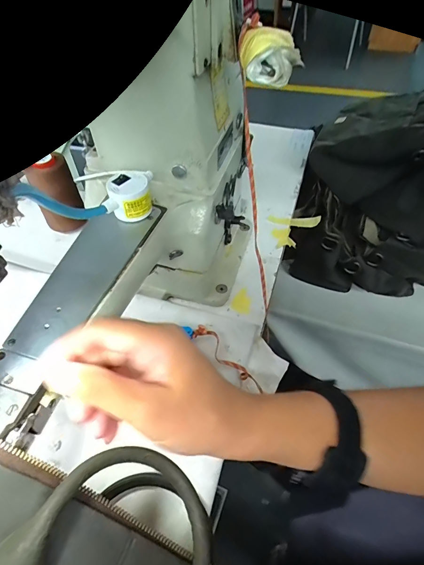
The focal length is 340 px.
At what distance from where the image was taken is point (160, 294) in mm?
443

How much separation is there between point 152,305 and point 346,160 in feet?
1.221

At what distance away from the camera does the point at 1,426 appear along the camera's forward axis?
20.0cm

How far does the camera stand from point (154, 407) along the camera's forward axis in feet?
0.658

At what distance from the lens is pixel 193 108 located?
27.4cm

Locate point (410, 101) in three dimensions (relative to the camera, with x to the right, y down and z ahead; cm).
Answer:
(31.6, -28.8, 53.6)

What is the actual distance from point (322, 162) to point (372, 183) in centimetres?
8.5

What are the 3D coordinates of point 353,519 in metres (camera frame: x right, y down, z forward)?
(0.166, 0.277, 0.395)

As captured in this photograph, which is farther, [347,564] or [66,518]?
[347,564]

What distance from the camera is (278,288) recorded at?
71.3 cm

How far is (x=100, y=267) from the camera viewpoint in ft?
0.934

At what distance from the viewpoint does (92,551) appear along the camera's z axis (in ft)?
0.649

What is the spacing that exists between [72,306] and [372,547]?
416mm

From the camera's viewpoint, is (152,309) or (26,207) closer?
(152,309)

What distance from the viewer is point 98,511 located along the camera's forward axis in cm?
20.7

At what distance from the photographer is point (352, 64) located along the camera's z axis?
216.9 centimetres

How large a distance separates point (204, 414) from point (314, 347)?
565 millimetres

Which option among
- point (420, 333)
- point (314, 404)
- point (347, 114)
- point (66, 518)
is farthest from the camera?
point (420, 333)

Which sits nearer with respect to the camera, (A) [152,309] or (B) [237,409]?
(B) [237,409]

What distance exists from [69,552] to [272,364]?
26.6cm

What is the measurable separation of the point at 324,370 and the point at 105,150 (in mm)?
654

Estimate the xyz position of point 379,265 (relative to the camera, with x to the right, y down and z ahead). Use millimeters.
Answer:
(302, -31, 610)

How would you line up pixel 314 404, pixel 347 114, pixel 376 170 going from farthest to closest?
pixel 347 114
pixel 376 170
pixel 314 404
